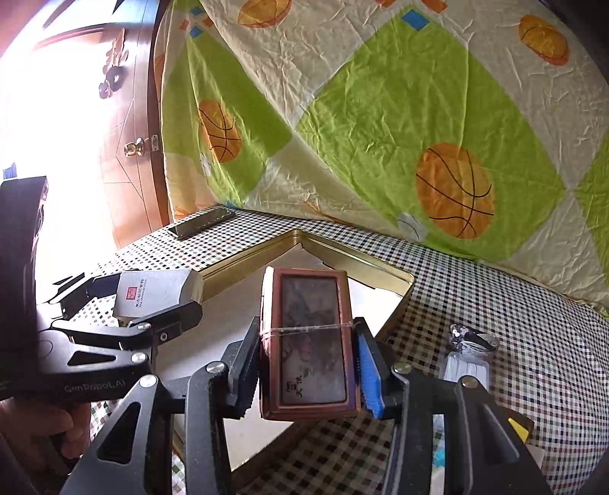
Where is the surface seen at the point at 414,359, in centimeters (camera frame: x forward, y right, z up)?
(21.3, 11.3, -10.3)

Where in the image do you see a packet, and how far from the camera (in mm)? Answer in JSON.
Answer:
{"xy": [470, 360], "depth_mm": 178}

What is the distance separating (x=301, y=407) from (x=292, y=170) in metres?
0.45

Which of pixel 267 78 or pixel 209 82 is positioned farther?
pixel 209 82

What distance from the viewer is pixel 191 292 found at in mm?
150

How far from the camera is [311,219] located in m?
0.51

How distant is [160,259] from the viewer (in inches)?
14.45

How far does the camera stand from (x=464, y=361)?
0.583 ft

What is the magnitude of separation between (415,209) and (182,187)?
0.62m

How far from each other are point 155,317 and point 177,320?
0.01 m

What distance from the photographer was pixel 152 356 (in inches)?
3.39

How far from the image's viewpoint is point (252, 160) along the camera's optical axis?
0.48 meters

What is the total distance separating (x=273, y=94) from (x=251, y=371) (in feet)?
1.56

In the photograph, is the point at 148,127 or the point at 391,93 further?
the point at 148,127

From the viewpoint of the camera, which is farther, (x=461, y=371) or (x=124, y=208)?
(x=124, y=208)

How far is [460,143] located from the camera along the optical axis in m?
0.28

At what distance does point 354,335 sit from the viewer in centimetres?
10.0

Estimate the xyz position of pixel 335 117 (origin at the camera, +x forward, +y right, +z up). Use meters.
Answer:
(0.349, 0.048, 0.252)
